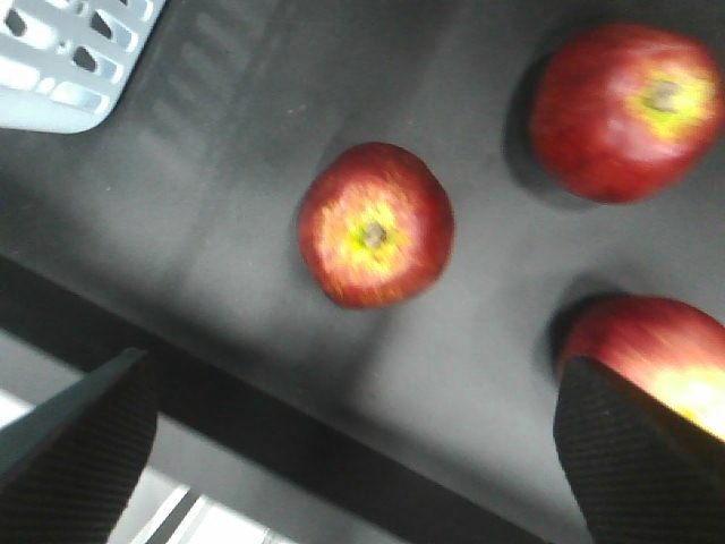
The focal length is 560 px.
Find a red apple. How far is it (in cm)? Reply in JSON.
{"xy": [630, 101], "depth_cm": 22.8}
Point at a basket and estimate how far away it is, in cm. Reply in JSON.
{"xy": [69, 51], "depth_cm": 23.1}
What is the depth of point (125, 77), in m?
0.28
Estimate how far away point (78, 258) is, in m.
0.31
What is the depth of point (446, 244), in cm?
25.1
